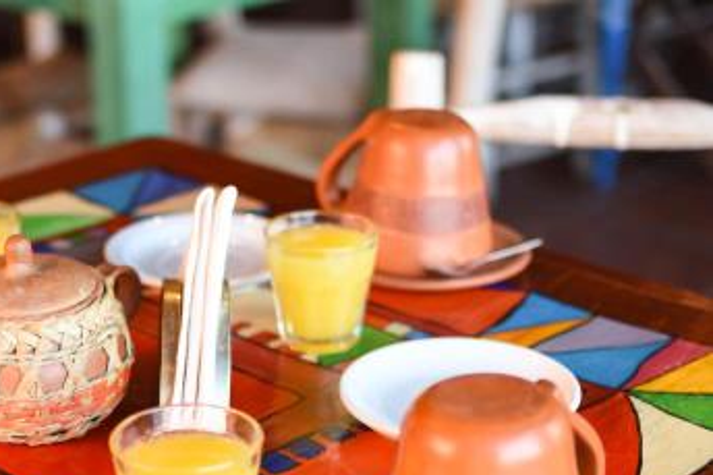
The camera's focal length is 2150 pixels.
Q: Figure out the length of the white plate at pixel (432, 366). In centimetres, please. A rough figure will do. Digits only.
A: 13
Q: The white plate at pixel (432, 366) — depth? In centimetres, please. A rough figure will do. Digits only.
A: 127
